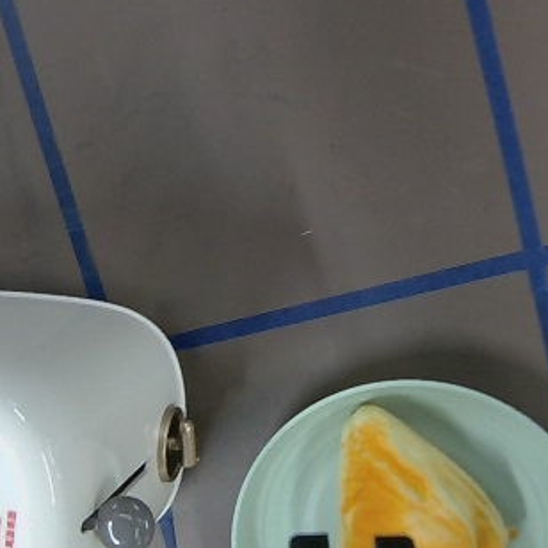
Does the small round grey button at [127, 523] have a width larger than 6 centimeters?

No

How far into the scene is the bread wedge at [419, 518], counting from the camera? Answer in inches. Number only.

16

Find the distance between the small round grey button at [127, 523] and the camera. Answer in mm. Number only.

331

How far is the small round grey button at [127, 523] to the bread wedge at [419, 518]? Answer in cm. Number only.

16

